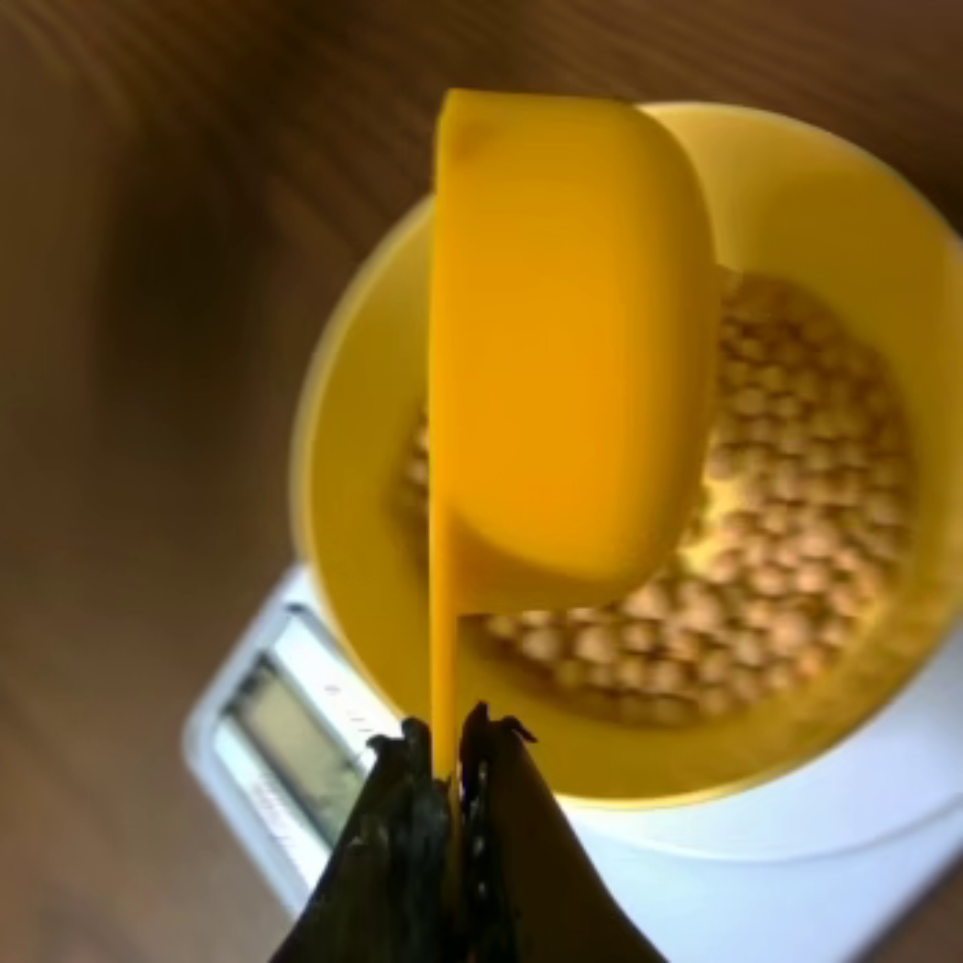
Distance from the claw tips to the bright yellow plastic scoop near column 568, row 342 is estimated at 53 mm.
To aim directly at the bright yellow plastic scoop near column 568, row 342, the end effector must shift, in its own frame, up.
